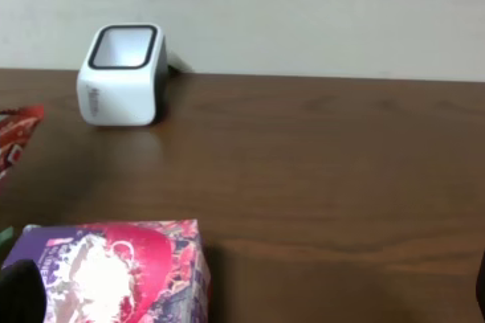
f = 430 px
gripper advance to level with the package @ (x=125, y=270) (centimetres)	11.5
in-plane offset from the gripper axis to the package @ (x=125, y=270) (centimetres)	7.2 to the left and 9.7 down
